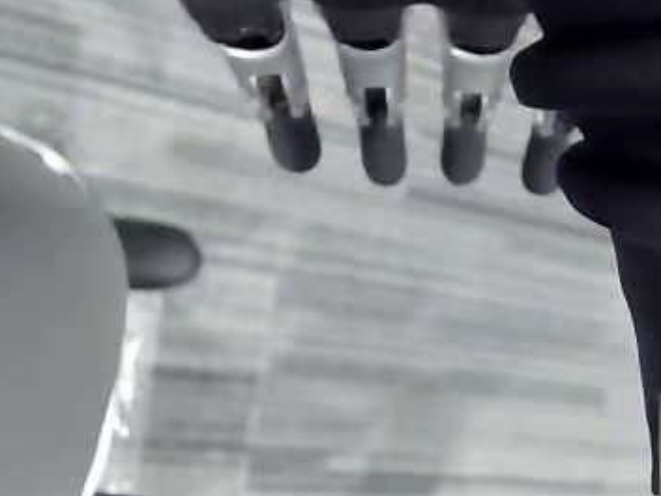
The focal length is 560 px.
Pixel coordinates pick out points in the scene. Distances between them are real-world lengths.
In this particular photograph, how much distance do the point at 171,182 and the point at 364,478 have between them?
15.59 inches

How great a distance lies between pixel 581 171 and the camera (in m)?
0.066

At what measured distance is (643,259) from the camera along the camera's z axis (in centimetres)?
6.1

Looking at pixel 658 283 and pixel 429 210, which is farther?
pixel 429 210

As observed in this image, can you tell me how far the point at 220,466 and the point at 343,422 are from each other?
0.460 feet

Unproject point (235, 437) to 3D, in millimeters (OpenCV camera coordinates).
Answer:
(-101, 207, 627)

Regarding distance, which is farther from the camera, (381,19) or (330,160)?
(330,160)

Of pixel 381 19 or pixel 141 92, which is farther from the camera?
pixel 141 92

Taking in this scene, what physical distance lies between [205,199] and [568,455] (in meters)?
0.580

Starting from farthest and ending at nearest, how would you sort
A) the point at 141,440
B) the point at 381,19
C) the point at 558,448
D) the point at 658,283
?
the point at 558,448 > the point at 141,440 > the point at 381,19 > the point at 658,283

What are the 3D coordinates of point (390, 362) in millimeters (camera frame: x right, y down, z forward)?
(73, 138, 669)

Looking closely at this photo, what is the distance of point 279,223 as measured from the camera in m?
0.642

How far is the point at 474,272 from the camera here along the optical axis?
27.39 inches

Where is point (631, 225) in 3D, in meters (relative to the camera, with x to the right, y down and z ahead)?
(0.034, -0.003, 0.059)

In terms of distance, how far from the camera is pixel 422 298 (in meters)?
0.680

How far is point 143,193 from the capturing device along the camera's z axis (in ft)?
2.010

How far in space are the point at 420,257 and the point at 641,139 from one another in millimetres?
627

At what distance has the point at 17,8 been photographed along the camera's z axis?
59.4 centimetres

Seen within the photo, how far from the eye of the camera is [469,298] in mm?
694

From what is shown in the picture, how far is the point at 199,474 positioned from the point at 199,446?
30 mm

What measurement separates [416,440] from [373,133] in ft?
1.886

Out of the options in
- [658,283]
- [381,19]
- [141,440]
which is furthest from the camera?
[141,440]

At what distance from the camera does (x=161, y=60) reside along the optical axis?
0.620 meters
